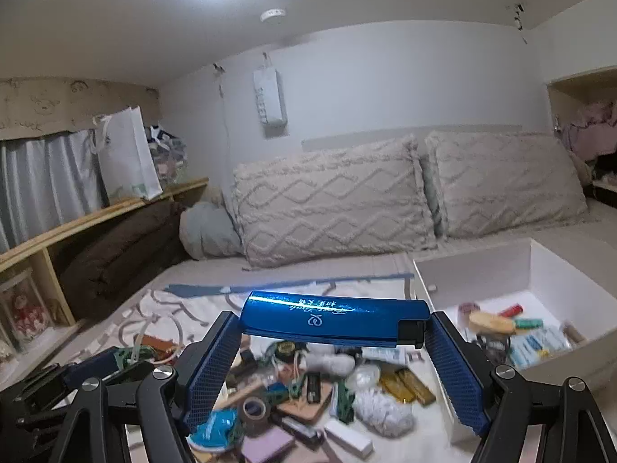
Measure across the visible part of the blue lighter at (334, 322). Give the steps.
Real size ≈ 2.0 cm
Edge pixels: (333, 344), (336, 297)
Apparent size = √((336 - 333)² + (344 - 297)²) = 47 px
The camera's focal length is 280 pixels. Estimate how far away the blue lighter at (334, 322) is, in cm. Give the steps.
Depth = focal length × real size / apparent size = 280 × 2.0 / 47 = 11.9 cm
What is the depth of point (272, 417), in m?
0.318
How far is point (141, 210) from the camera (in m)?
0.882
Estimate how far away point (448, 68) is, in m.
1.110
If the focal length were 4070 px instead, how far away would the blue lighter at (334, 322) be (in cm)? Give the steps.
Depth = focal length × real size / apparent size = 4070 × 2.0 / 47 = 173.2 cm
